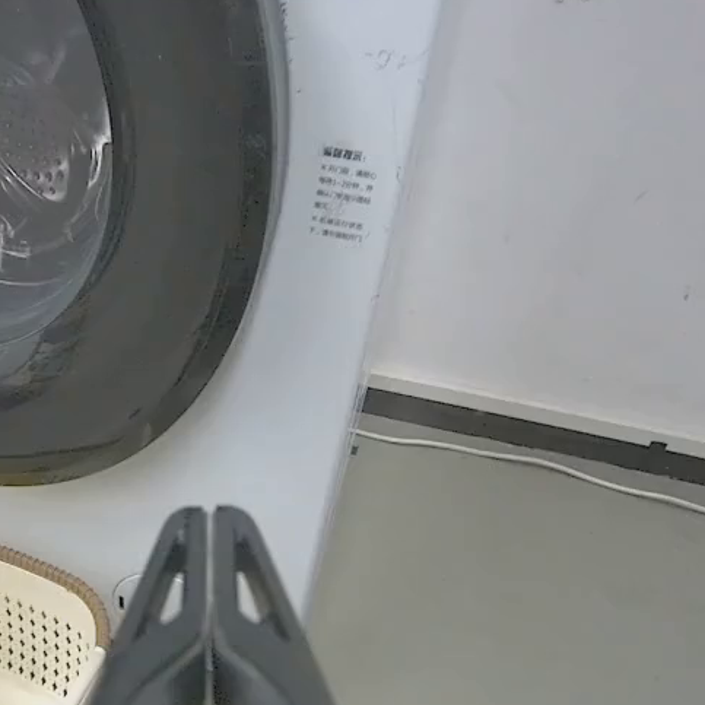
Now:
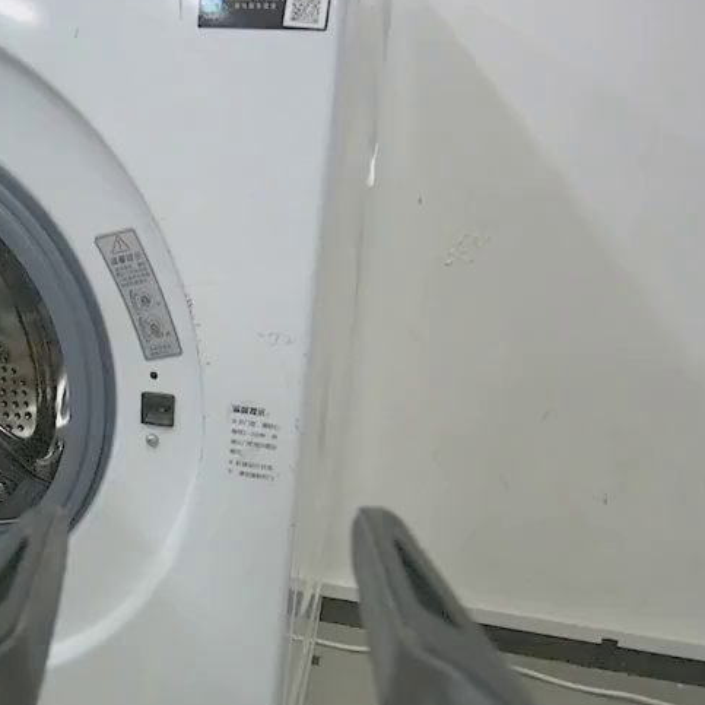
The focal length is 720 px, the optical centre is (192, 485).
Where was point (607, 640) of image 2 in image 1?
[656, 442]
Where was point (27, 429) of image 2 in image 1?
[58, 192]
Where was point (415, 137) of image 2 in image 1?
out of view
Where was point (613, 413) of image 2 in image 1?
out of view
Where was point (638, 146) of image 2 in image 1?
out of view
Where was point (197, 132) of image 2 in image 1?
out of view
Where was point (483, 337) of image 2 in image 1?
[584, 96]
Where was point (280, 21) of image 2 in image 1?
out of view
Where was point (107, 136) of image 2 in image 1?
out of view
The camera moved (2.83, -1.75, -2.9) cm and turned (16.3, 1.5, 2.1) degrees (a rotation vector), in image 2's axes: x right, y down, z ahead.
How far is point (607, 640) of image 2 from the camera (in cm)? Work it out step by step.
Same point in image 1: (656, 442)
Lens distortion: small
Corrected for the turn = (656, 442) rotated by (-16.3, -1.5, -2.1) degrees = (641, 632)
Parallax in x = 641 − 607 = 34 px
Pixels from centre = 641 − 192 = 449 px
Depth = (focal length × move right − pixels from centre × move ahead) / parallax = (720 × 2.83 − 449 × (-2.9)) / 34 = (2037.6 − (-1302.1)) / 34 = 3339.7 / 34 = 98.2 cm
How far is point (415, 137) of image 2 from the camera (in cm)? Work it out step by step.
Same point in image 1: out of view, so can't triangulate
Depth by eye ≈ 81.6 cm
